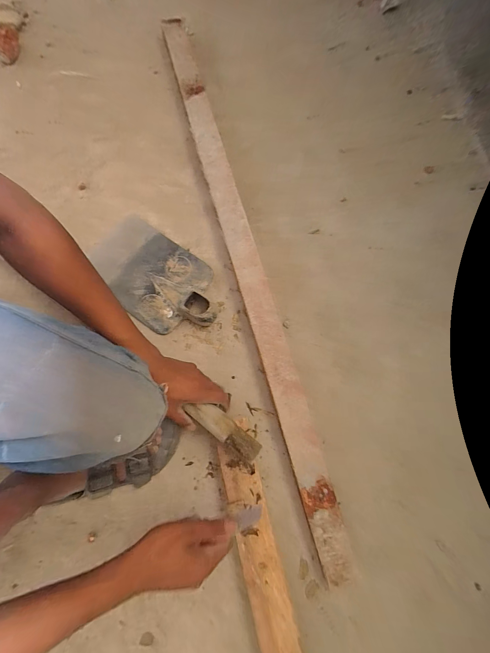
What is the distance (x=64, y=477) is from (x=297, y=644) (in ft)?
1.36

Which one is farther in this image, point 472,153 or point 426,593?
point 472,153

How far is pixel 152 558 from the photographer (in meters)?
0.29

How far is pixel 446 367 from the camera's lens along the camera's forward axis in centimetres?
52.3

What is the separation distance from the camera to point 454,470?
0.49 metres

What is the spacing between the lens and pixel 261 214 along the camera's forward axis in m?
0.59

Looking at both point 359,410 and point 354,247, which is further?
point 354,247

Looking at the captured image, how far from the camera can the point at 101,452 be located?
29.2 centimetres

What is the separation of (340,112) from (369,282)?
46.3 cm

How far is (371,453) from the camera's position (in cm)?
49.4

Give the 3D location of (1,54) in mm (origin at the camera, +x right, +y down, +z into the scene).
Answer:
(-583, -653, 635)

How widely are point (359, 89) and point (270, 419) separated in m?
0.85

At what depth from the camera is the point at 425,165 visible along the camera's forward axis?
0.63 m

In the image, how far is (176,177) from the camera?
595mm

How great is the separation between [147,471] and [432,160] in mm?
895

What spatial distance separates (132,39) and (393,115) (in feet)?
2.30

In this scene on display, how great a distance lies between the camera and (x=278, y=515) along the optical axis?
460 mm

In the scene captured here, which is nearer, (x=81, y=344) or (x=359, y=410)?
(x=81, y=344)

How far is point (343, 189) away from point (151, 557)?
2.380 feet

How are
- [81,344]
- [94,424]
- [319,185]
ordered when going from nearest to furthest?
[94,424] < [81,344] < [319,185]

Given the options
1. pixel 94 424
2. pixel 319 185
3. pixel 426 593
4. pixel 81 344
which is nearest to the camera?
pixel 94 424

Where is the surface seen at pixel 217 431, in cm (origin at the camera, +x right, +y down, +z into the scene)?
(-4.3, 16.3, 41.2)

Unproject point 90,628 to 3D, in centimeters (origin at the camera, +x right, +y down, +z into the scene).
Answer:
(-24.1, 47.1, 41.2)
